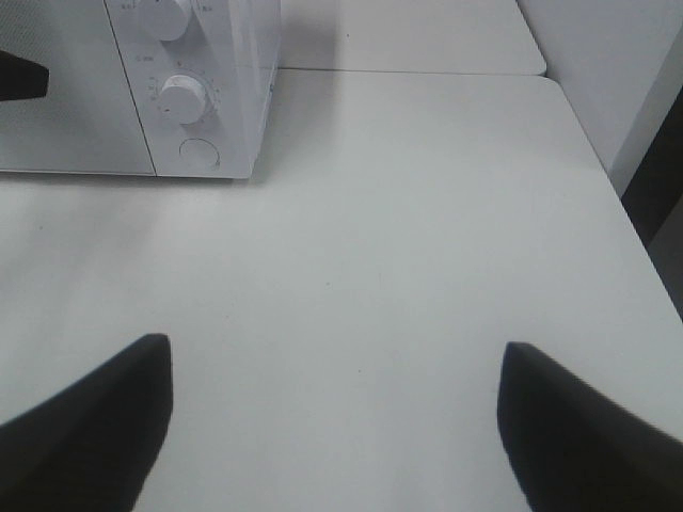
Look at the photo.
Input: How far left or right should I steer the arm to line up with the microwave near (x=213, y=139)? Reply in plain English.
Output: To be in line with the microwave near (x=213, y=139), the fingertips should slide 10.8 centimeters left.
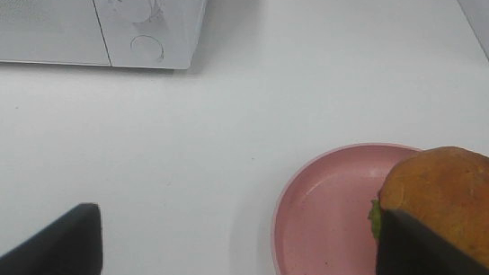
Input: How far left or right should I steer the arm to line up with the burger near (x=460, y=205)? Reply in plain English.
Output: To be in line with the burger near (x=460, y=205), the fingertips should slide 14.3 centimeters right.
